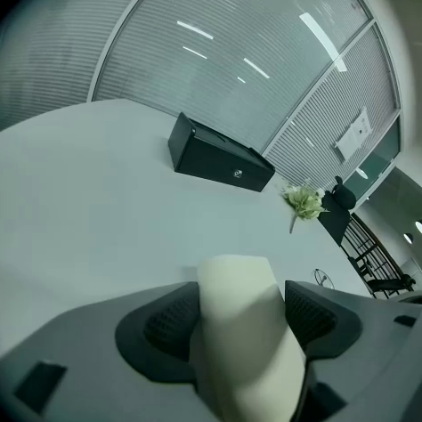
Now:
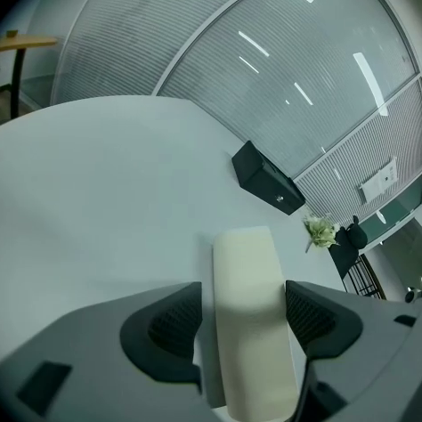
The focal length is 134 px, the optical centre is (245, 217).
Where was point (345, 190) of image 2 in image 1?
[320, 152]
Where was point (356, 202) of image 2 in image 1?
[334, 162]
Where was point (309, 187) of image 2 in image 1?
[280, 157]
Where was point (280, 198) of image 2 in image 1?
[239, 173]
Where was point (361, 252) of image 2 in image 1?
[351, 212]
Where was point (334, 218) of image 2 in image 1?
[315, 183]
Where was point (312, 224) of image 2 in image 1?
[293, 196]
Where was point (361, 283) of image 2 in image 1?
[359, 241]
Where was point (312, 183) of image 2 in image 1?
[283, 152]
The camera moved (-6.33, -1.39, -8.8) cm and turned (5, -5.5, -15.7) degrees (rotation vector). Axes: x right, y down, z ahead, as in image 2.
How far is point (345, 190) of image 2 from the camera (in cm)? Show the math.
Same point in image 1: (320, 152)
Lens distortion: too large to triangulate
Estimated depth ≈ 110.8 cm
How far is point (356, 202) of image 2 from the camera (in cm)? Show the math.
Same point in image 1: (334, 162)
Lens distortion: too large to triangulate
Estimated depth ≈ 121.4 cm
